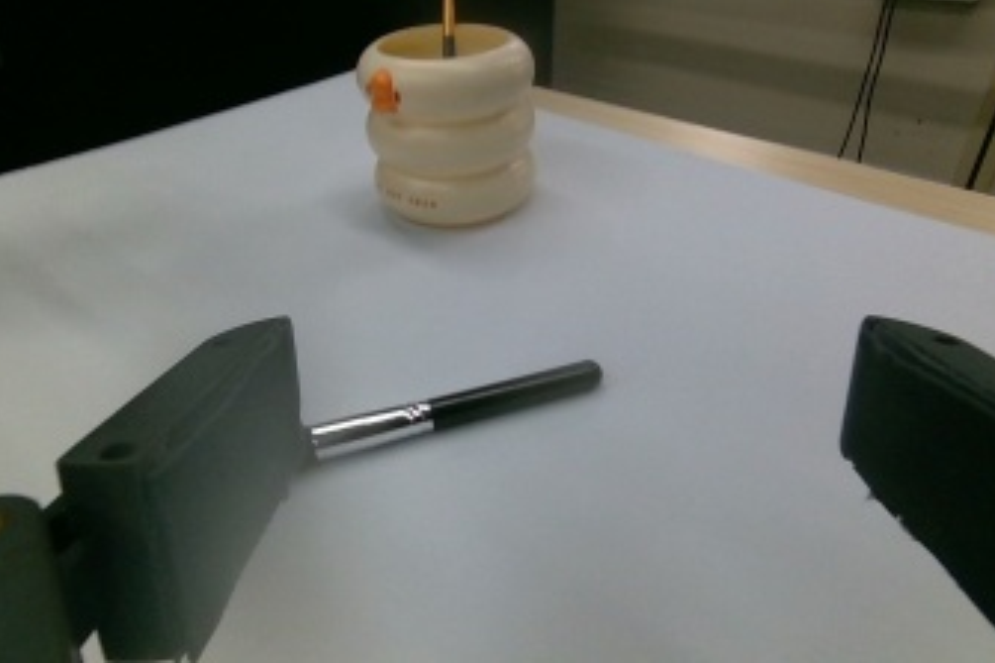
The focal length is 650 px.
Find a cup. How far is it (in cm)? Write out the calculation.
Pixel: (452, 129)
Endpoints: (445, 55), (445, 224)
Apparent size = 224 − 55 = 169 px
Actual size ≈ 9.4 cm
Depth = focal length × actual size / apparent size = 650 × 9.4 / 169 = 36.2 cm
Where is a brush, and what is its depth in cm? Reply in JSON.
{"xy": [467, 399], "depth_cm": 25.8}
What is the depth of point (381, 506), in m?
0.229
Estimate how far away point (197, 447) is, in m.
0.068
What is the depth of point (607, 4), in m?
1.587
